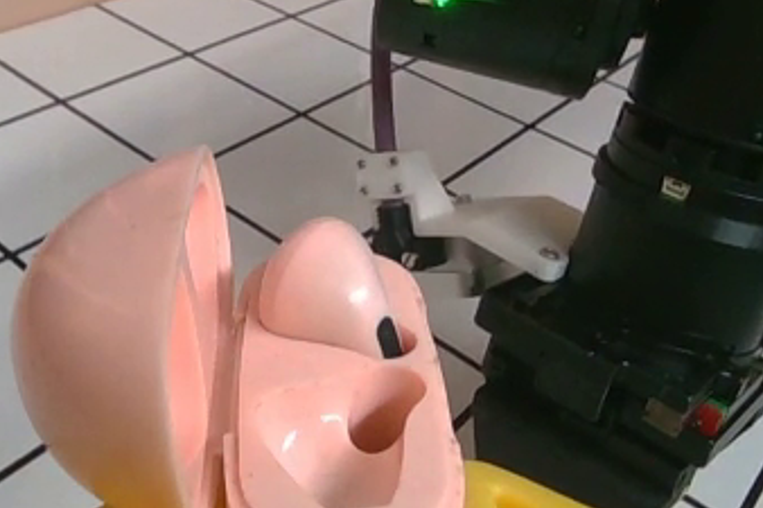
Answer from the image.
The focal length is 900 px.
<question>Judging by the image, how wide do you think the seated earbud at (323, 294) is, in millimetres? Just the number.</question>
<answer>13</answer>
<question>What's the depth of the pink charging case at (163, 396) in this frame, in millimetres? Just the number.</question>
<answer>64</answer>
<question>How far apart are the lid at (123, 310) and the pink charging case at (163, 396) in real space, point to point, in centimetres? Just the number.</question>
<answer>0.8</answer>
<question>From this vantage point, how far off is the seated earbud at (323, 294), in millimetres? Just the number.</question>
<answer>90</answer>
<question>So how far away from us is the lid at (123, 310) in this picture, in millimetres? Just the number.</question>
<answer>69</answer>
